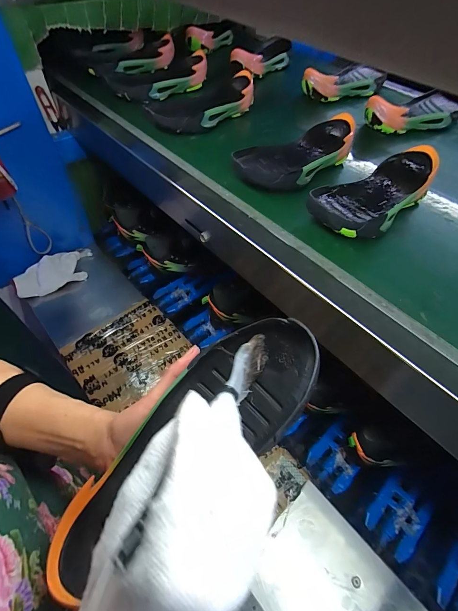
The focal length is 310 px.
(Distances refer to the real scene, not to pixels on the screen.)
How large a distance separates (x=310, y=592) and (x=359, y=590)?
0.264ft

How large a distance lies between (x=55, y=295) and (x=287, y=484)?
71.1 cm

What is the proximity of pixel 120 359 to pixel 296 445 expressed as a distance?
521mm

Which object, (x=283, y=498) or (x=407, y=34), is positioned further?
(x=407, y=34)

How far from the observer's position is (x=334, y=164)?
0.527 meters

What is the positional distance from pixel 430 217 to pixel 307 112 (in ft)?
1.311

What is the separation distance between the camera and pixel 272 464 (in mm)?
589

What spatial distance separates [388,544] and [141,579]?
2.042 ft

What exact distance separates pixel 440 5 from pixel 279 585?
129.6 cm

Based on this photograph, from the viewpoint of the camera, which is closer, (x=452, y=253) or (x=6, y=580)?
(x=6, y=580)

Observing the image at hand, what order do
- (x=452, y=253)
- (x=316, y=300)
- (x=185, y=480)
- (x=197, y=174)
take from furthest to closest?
1. (x=316, y=300)
2. (x=197, y=174)
3. (x=452, y=253)
4. (x=185, y=480)

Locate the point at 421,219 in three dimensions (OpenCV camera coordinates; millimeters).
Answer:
(283, -127, 450)

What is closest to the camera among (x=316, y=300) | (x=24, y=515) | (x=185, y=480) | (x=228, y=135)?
(x=185, y=480)

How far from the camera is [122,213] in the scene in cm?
90.2

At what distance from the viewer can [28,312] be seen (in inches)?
31.99

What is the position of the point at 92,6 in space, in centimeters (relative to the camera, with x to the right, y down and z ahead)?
(-27.0, -59.2, 61.0)

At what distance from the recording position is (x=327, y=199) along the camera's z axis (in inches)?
17.26

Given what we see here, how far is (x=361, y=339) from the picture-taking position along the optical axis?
2.328 ft

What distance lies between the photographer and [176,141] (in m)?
0.579

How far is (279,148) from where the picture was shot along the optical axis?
1.703 ft

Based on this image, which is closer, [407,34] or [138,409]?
[138,409]

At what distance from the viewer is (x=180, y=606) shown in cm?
13.5

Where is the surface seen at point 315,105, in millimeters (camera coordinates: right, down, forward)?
(193, -446, 684)
